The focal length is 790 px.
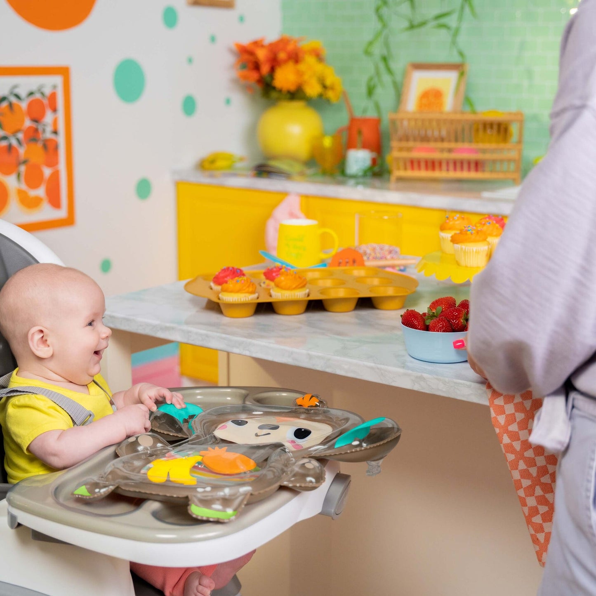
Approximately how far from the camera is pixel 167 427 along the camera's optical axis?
117 centimetres

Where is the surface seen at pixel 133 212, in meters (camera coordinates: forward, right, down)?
(3.10, -0.65, -0.34)

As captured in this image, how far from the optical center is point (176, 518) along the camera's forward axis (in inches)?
34.7

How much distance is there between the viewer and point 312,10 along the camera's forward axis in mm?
3629

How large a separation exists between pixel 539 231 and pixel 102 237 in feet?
7.85

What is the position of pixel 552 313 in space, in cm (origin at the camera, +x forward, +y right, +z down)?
(81, 26, 2)

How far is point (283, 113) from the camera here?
342 centimetres

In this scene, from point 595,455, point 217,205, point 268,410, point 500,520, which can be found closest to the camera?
point 595,455

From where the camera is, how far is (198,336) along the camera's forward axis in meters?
1.43

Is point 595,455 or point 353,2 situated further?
point 353,2

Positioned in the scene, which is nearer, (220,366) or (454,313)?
(454,313)

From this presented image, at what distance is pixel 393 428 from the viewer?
3.51ft

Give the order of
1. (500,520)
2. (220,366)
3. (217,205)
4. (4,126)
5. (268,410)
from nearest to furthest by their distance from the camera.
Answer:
(268,410), (500,520), (220,366), (4,126), (217,205)

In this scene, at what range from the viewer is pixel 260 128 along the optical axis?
3.49 meters

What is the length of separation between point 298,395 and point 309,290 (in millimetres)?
389

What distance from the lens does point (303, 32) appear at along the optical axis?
3.69 meters

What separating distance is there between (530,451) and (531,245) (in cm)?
39

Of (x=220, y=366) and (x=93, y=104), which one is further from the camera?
(x=93, y=104)

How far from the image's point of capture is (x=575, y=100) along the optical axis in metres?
0.78

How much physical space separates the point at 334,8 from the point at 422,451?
2.58 meters

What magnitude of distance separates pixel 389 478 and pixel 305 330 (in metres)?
0.39

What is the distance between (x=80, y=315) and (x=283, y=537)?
0.79 metres

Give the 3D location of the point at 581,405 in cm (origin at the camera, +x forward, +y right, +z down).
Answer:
(86, 31, 12)
